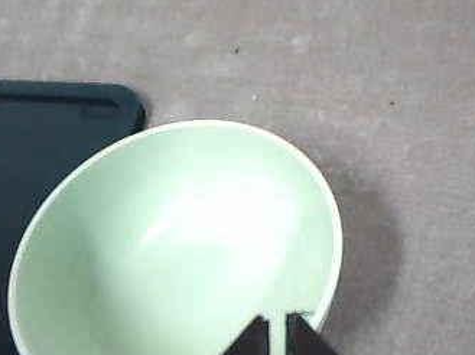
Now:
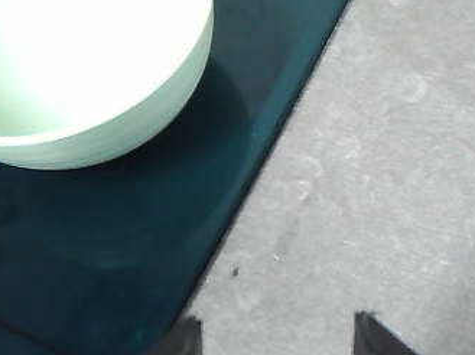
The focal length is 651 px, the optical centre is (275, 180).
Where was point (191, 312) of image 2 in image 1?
out of view
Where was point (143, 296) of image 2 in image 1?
out of view
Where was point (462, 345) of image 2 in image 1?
out of view
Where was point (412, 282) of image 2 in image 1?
out of view
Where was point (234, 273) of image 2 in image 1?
out of view
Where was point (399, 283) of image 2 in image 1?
out of view
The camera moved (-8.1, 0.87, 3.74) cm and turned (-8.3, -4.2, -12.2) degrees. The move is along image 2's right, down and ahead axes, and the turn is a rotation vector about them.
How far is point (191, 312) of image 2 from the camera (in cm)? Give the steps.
Same point in image 1: out of view, so can't triangulate
Depth ≈ 26.0 cm
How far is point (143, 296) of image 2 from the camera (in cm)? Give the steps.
Same point in image 1: out of view, so can't triangulate
Depth ≈ 26.1 cm
